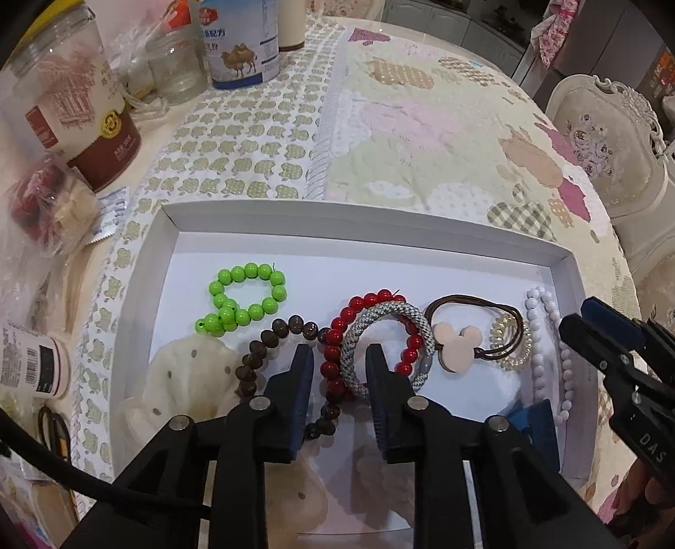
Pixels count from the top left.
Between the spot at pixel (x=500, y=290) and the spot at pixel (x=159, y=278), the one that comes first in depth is the spot at pixel (x=159, y=278).
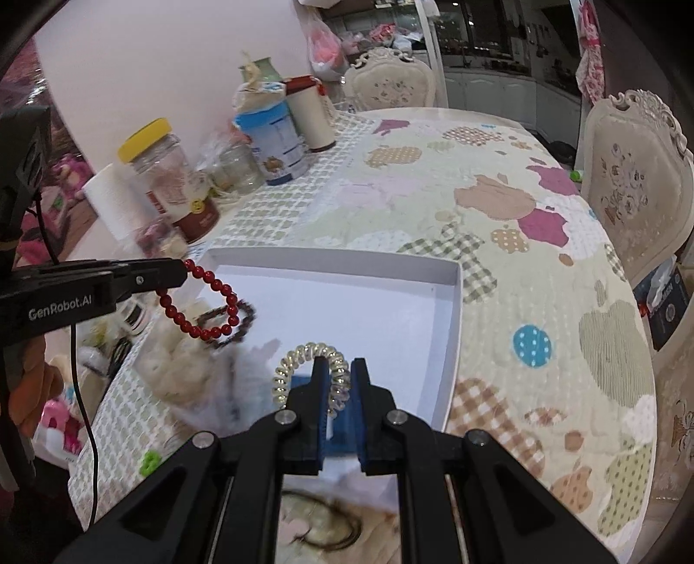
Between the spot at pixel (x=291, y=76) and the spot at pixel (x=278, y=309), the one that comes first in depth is the spot at pixel (x=278, y=309).
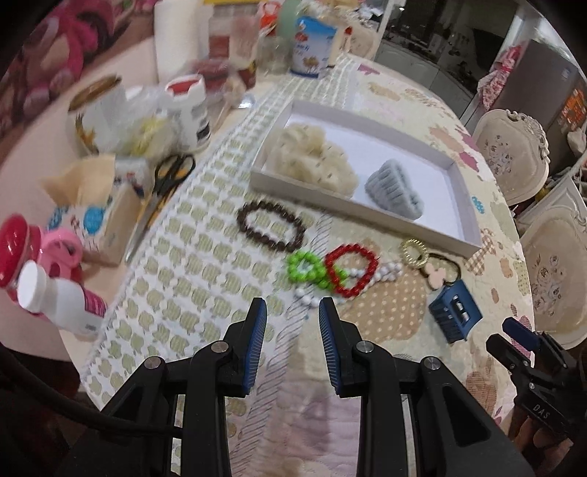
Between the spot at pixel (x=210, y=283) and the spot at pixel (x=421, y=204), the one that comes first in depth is the spot at pixel (x=210, y=283).
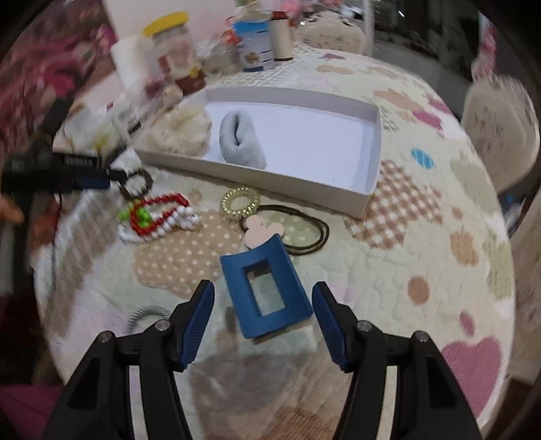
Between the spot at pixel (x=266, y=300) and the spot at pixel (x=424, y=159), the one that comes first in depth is the spot at pixel (x=266, y=300).
